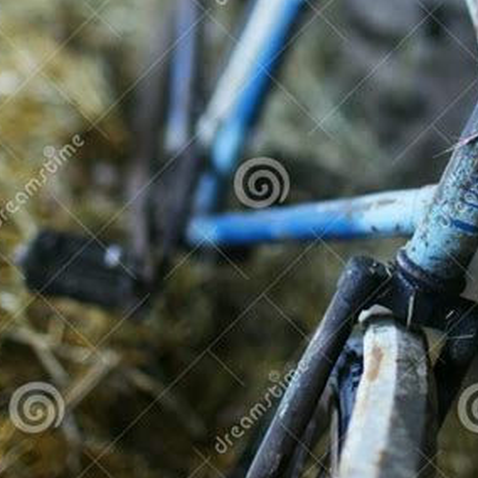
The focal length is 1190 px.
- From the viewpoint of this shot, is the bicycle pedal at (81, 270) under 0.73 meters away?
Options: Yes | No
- No
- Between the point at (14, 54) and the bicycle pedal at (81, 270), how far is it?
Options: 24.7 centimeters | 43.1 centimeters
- 43.1 centimeters
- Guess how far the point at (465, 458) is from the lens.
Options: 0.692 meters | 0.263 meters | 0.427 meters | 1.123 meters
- 1.123 meters
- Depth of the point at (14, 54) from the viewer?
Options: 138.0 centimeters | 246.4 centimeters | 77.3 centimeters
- 138.0 centimeters
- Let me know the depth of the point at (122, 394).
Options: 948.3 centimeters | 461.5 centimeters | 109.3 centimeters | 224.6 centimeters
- 109.3 centimeters
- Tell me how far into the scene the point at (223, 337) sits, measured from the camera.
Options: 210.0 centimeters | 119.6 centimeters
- 119.6 centimeters
